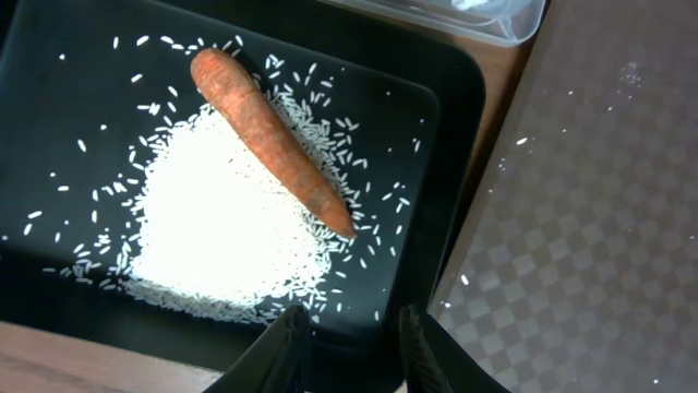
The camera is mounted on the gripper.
How far in front of the tool tip does the black tray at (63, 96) sit along the approach axis, ignoring sideways offset? No need to be exact. Reply in plain English. Answer: 5 in from the fingertips.
How far in front of the tool tip does the carrot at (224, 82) sit along the approach axis, ignoring sideways offset? No need to be exact. Reply in plain English. Answer: 4 in from the fingertips.
In the camera on the hand, the carrot is how much up or down from the gripper center line? No need to be exact. Reply in plain English. Answer: Go 2 in up.
How much lateral travel brings the tool tip in line with the black tray? No need to be exact. Reply in plain English. Answer: About 6 in to the left, I think.
Should the hand be moved left or right to match up with the carrot? Reply in plain English. Answer: Left, that's it.
in the cam frame, jaws up or down toward the black tray
Reply in plain English. Answer: Up in the wrist-cam view.
